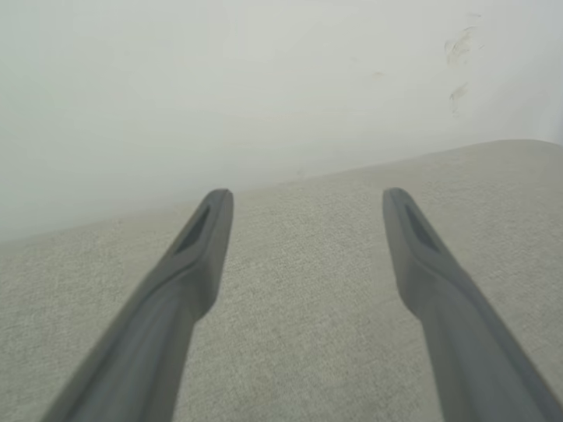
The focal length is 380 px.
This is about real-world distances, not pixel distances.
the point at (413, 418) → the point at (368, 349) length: 0.044 meters
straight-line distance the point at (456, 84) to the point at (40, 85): 0.679 meters
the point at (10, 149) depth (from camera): 0.477 meters
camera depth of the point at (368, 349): 0.230 meters
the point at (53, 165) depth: 0.504 meters
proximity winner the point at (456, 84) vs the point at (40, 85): the point at (40, 85)
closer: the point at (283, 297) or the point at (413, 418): the point at (413, 418)
